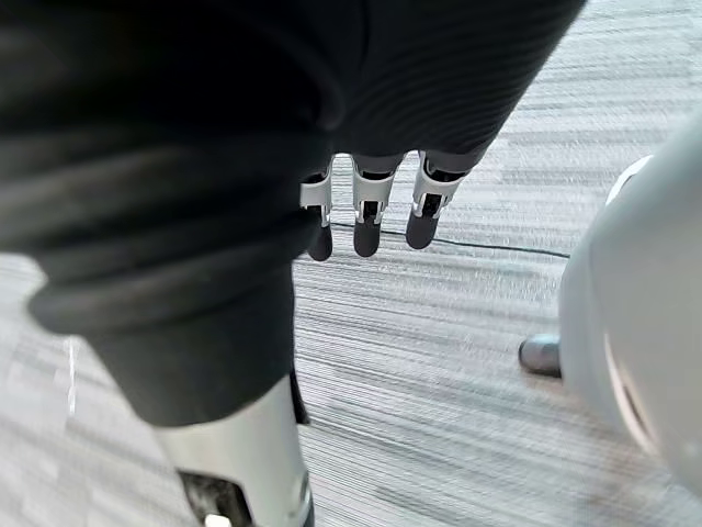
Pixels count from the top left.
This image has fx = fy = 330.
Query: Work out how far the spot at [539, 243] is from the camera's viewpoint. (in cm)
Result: 50.9 cm
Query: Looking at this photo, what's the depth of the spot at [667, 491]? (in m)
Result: 0.405 m
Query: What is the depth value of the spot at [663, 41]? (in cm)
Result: 49.2 cm
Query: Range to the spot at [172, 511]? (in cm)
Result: 68.0 cm
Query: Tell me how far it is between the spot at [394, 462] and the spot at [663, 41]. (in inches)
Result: 30.5 in
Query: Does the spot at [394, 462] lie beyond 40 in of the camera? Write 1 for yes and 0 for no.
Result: 0
